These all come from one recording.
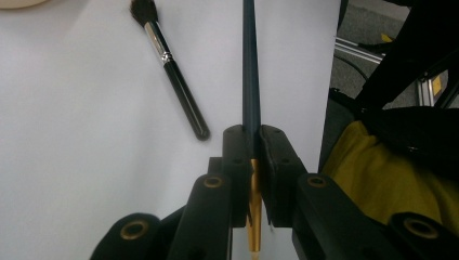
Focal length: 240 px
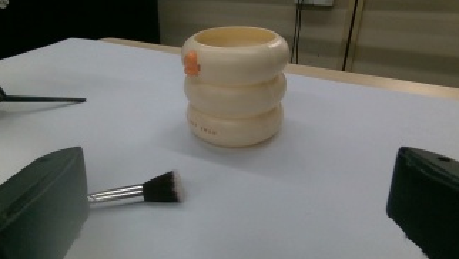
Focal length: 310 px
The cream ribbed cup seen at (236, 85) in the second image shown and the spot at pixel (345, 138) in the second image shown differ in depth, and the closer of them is the cream ribbed cup seen at (236, 85) in the second image shown.
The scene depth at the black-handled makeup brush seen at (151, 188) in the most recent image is 23.6 cm.
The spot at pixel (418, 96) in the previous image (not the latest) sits 105.5 cm from the camera.
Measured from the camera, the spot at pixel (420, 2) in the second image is 128.7 cm away.
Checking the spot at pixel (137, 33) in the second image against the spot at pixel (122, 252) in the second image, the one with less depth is the spot at pixel (122, 252) in the second image.
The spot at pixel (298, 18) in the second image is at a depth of 149.3 cm.
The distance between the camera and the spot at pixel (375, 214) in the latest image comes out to 23.1 cm.
